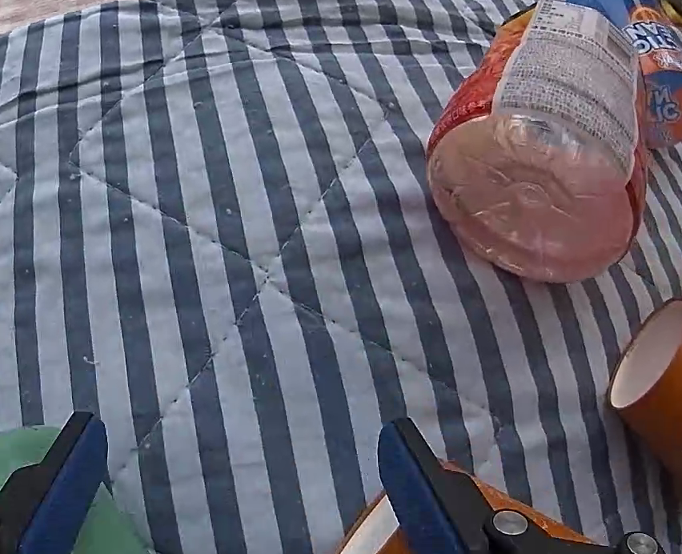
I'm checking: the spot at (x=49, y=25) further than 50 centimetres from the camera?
Nope

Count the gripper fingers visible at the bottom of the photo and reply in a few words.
Two gripper fingers

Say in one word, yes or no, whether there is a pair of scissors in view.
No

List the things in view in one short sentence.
There is a striped quilted fabric, a container with a clear reddish base and a printed label, a blue and orange package, two orange-brown objects with pale insides, a green object and two gripper fingers.

